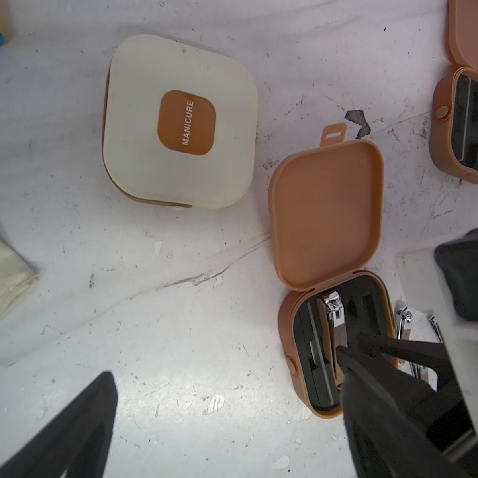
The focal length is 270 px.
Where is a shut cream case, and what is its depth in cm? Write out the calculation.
Location: (179, 124)
Edge pixels: (173, 205), (187, 44)
Size in the image = √((187 − 173)² + (205 − 44)²) = 162 px
True size ≈ 10.9 cm
Distance = focal length × true size / size in the image = 270 × 10.9 / 162 = 18.2 cm
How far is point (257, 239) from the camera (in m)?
0.237
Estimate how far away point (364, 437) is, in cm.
8.9
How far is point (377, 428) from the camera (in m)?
0.081
